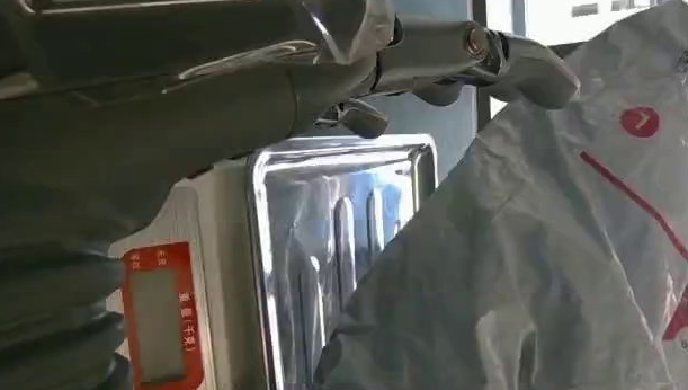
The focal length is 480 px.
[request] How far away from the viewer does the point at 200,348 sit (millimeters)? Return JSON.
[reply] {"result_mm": 207}
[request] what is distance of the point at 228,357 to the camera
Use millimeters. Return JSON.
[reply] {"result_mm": 213}
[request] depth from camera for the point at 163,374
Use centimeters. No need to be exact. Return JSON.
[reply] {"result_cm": 20}
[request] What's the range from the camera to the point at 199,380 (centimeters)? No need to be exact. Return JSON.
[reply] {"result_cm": 21}
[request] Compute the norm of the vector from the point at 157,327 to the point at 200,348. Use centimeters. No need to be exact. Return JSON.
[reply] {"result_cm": 2}
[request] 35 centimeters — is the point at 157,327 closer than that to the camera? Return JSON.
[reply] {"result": true}
